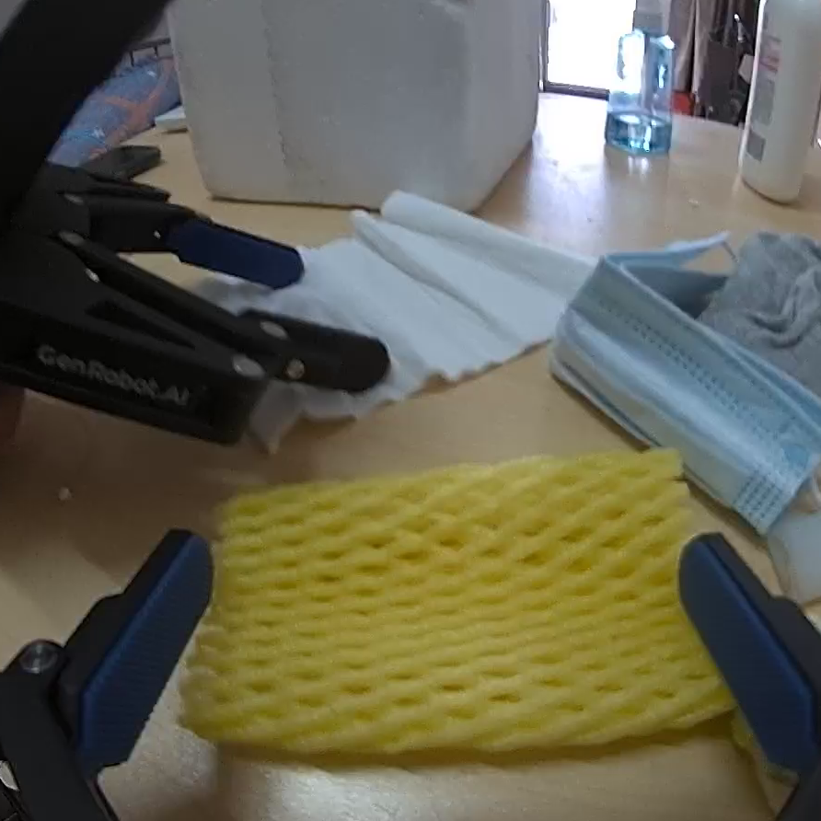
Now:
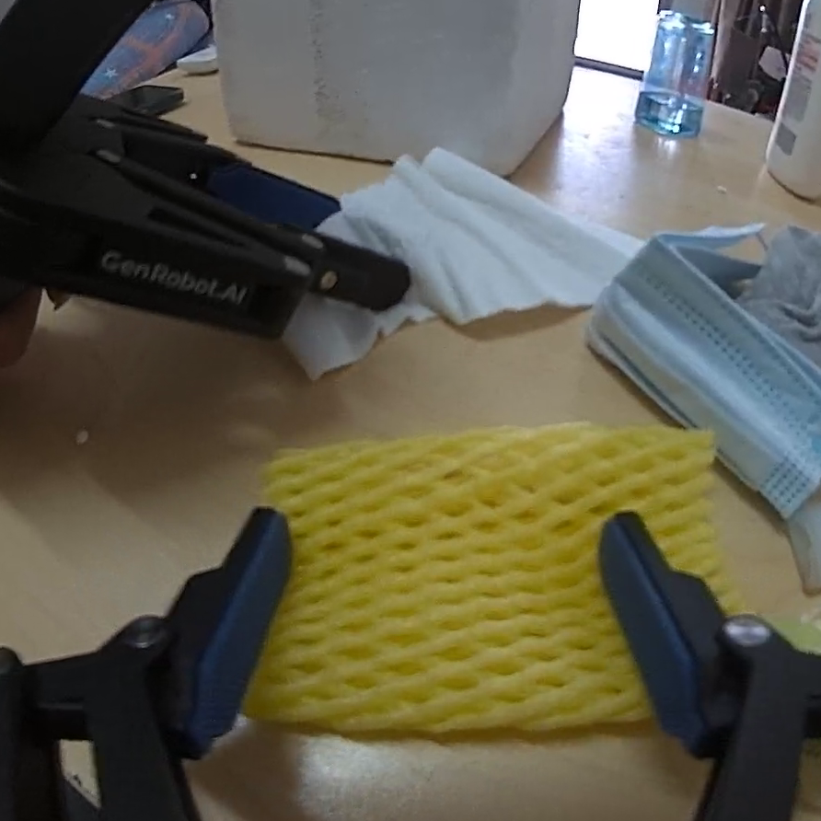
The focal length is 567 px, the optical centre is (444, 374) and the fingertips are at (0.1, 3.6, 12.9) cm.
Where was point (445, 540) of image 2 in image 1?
[406, 586]
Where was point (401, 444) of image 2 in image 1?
[362, 486]
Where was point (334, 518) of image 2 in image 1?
[291, 560]
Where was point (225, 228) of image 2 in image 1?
[169, 320]
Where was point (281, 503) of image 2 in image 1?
[233, 541]
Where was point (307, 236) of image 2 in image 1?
[265, 322]
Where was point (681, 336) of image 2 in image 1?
[639, 356]
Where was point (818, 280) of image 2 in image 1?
[789, 284]
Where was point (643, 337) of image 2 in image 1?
[601, 361]
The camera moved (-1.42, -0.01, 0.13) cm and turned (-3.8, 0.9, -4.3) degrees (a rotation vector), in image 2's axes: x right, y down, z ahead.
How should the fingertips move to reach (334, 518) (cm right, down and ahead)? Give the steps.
In image 1: (291, 560)
Lens distortion: too large to triangulate
Depth by eye ≈ 12.0 cm
Right of the camera ≈ -2.4 cm
Down from the camera ≈ 3.2 cm
From the fingertips = (right, down, depth) - fingertips = (-2.4, 3.2, 12.0) - (0.1, 3.6, 12.9) = (-2.5, -0.4, -0.9) cm
Is that point where the fingertips would close? maybe
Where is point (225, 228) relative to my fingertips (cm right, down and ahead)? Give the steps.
In image 1: (169, 320)
Lens distortion: too large to triangulate
Depth by eye ≈ 12.8 cm
Right of the camera ≈ -5.4 cm
Down from the camera ≈ -3.6 cm
From the fingertips = (right, down, depth) - fingertips = (-5.4, -3.6, 12.8) - (0.1, 3.6, 12.9) = (-5.5, -7.2, -0.1) cm
Is that point where the fingertips would close? no
